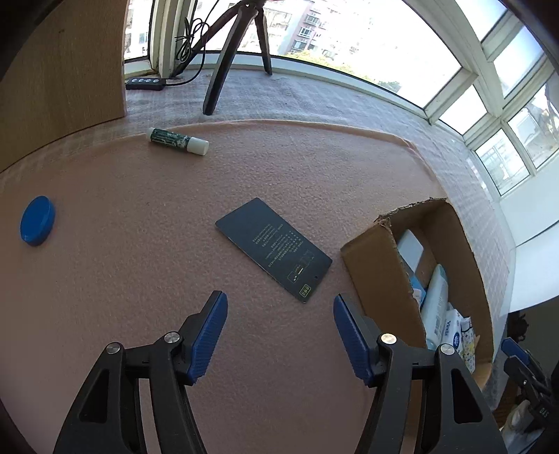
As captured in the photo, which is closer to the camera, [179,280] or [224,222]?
[179,280]

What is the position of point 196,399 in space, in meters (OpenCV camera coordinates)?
(-0.061, 0.116, 0.114)

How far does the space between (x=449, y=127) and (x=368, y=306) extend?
3.982ft

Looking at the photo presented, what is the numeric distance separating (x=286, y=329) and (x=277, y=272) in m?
0.05

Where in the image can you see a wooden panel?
(59, 70)

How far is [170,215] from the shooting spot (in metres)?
0.16

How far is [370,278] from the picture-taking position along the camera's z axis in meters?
0.17

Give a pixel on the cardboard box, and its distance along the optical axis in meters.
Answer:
(379, 258), 0.155 meters

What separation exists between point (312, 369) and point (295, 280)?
77 mm

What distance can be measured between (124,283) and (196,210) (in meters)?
0.09

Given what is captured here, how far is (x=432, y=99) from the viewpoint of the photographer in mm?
555

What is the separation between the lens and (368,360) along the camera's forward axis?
0.07m

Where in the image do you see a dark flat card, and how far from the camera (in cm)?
[273,248], 18.2 cm

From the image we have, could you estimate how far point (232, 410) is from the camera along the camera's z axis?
0.388 feet

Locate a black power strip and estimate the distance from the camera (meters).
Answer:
(145, 84), 0.208 meters

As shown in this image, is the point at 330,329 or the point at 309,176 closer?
the point at 330,329

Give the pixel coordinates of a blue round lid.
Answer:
(37, 220)

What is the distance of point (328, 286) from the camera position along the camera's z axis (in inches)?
7.28

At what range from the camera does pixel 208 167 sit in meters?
0.19

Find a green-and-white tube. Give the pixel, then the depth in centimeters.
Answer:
(177,140), 17.9 centimeters

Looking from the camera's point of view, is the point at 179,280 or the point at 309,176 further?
the point at 309,176

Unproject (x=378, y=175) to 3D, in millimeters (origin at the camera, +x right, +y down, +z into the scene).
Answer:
(143, -92, 282)

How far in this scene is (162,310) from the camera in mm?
133
